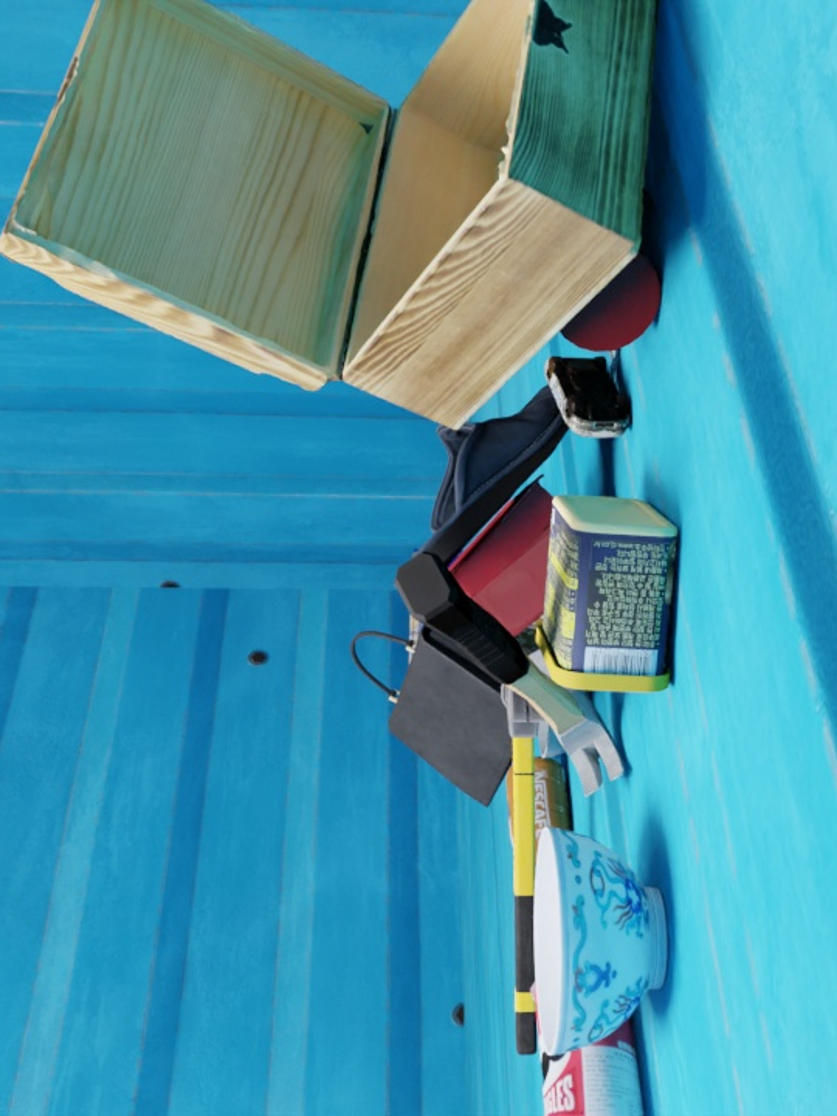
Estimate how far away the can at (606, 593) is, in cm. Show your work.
Opposite edges: (608, 496), (610, 692)
Real span ≈ 12.9 cm
Span in pixels = √((610 − 608)² + (692 − 496)²) = 196 px
Focal length ≈ 1420 px
Distance = focal length × real span ÷ span in pixels = 1420 × 12.9 ÷ 196 = 93.5 cm
